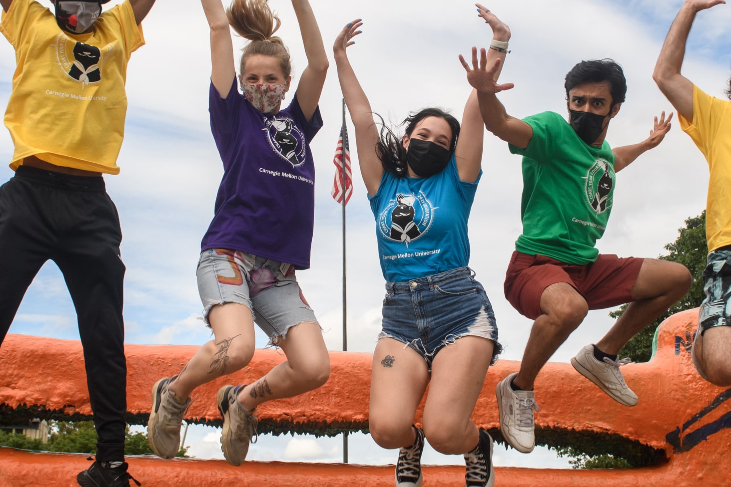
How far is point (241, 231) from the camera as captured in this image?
5.10 m

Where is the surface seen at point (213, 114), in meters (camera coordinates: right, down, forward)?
(-0.70, -0.61, 5.36)

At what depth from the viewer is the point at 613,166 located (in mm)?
5781

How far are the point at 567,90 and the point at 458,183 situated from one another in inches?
31.2

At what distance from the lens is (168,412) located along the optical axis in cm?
520

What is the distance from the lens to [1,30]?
5.03 m

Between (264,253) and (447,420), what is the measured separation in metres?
1.10

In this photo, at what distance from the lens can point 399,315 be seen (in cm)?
543

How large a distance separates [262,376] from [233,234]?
765mm

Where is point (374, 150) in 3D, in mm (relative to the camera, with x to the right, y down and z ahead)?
(48, -455, 5579)

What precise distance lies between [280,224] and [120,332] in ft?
2.71

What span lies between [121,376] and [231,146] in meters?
1.15

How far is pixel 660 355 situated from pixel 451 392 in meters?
1.44

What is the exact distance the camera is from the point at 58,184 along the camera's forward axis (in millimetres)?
4845

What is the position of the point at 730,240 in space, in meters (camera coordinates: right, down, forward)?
(1.71, -0.01, 5.27)

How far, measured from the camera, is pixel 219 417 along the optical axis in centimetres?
557

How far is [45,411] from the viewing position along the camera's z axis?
5.56m

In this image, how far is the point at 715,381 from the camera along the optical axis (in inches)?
203
